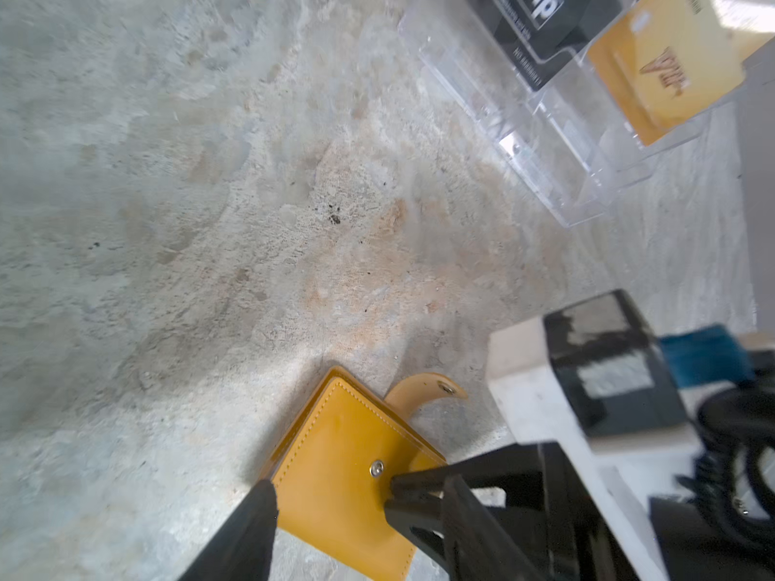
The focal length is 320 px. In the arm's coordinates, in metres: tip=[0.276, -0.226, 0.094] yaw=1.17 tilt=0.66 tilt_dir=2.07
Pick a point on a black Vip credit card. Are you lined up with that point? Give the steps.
Black Vip credit card: pixel (541, 30)
Spot straight below the gripper: (295, 417)
Error right in the picture ≈ 0.128 m
Error up in the picture ≈ 0.200 m
Picture right, in the arm's axes = (cos(yaw), sin(yaw)) = (cos(1.17), sin(1.17)) = (0.390, 0.921)
Picture up, in the arm's axes = (-sin(yaw), cos(yaw)) = (-0.921, 0.390)
Move = error right * picture right + error up * picture up = 0.128 * (0.390, 0.921) + 0.200 * (-0.921, 0.390) = (-0.134, 0.196) m
New position = tip + move = (0.276, -0.226) + (-0.134, 0.196) = (0.142, -0.030) m
Distance to move = sqrt((-0.134)^2 + 0.196^2) = 0.237 m
Lined up (within 0.02 m)? 0.237 >= 0.02, so no
